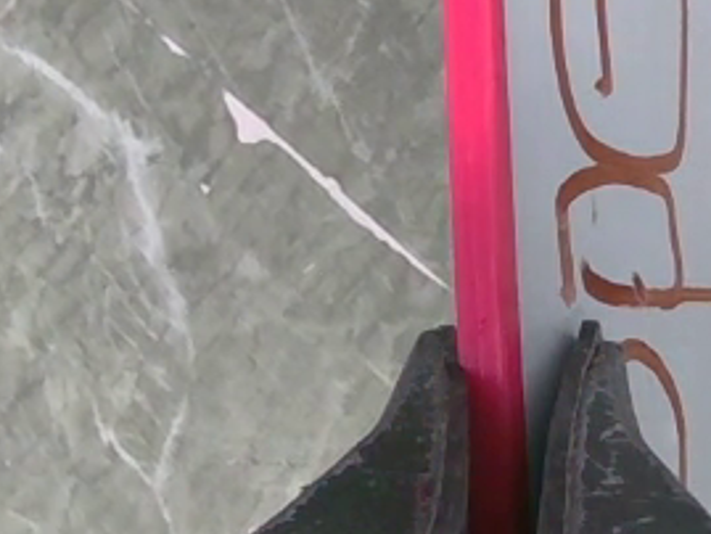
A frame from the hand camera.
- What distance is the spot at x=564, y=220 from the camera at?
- Around 0.142m.
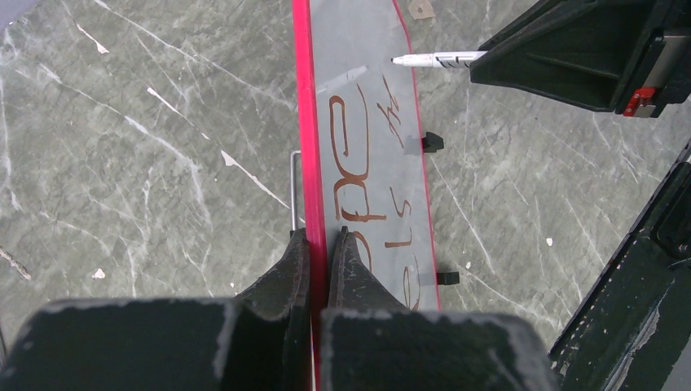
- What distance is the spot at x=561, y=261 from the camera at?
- Around 0.415m.
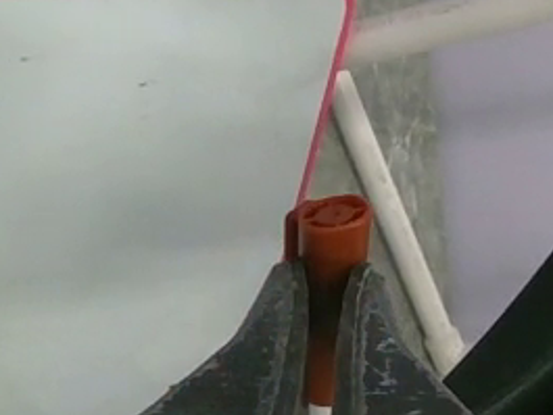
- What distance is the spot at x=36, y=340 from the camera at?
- Around 0.403m.
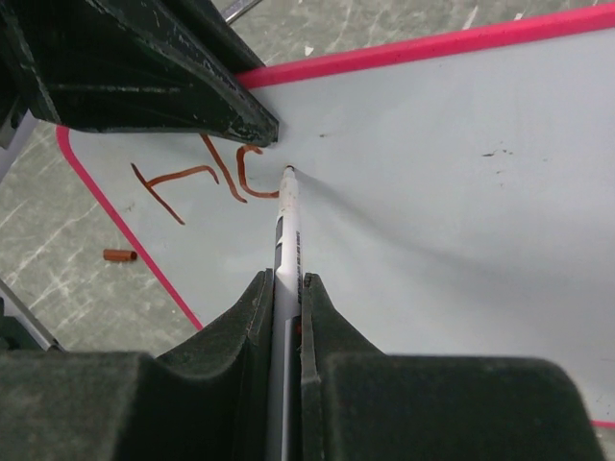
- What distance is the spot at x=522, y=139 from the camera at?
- Around 0.153m.
